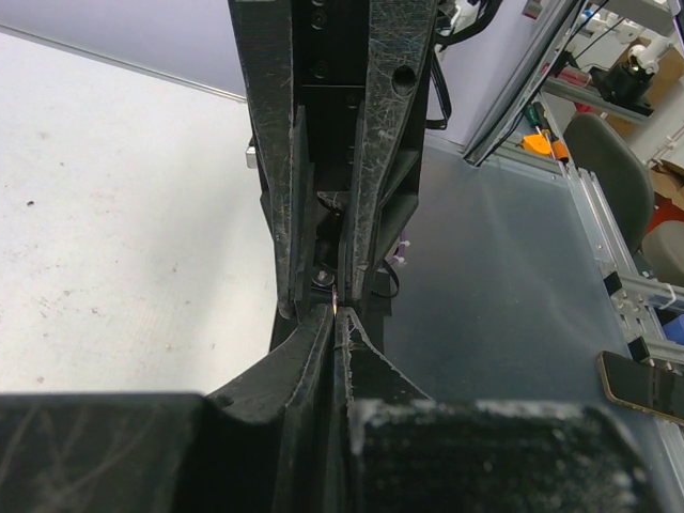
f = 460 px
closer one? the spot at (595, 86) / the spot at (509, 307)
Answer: The spot at (509, 307).
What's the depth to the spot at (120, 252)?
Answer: ~50.6 centimeters.
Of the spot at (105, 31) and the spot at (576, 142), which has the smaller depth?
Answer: The spot at (105, 31).
